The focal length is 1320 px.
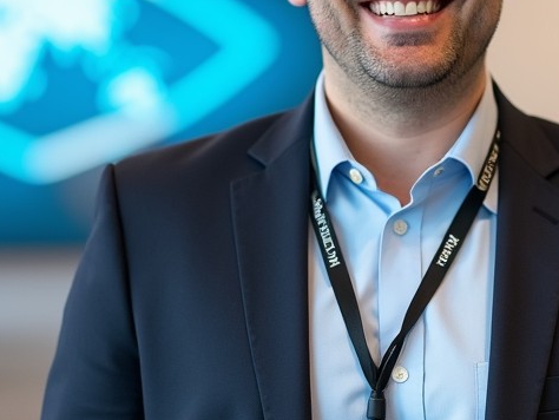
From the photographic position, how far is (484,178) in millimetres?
1587

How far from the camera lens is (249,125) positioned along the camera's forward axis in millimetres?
1690

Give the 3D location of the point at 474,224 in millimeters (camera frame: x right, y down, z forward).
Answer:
(236, 18, 1588)

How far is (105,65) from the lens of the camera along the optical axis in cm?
1280

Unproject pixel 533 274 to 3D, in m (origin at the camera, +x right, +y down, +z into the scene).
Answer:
(0.29, 0.07, 1.50)

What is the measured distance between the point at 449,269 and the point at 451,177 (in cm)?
12

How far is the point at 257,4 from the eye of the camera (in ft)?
42.7

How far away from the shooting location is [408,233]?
1.58 m

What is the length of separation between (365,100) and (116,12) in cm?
1146

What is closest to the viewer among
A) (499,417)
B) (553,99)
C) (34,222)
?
(499,417)

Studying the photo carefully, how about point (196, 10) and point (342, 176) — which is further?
point (196, 10)

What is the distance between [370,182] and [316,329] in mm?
192

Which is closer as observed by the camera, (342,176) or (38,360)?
(342,176)

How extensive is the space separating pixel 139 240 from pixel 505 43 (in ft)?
20.4

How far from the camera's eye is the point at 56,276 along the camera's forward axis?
37.9 feet

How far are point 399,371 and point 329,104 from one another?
1.16 ft

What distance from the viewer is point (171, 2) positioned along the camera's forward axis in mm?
12869

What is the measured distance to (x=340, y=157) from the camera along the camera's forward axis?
5.23 feet

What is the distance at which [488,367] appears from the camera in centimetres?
147

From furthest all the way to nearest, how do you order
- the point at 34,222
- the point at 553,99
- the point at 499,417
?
the point at 34,222, the point at 553,99, the point at 499,417

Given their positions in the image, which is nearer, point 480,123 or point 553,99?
point 480,123

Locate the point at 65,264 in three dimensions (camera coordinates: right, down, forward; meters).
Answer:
(-1.91, 0.49, 12.17)

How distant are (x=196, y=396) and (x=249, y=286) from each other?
14 cm
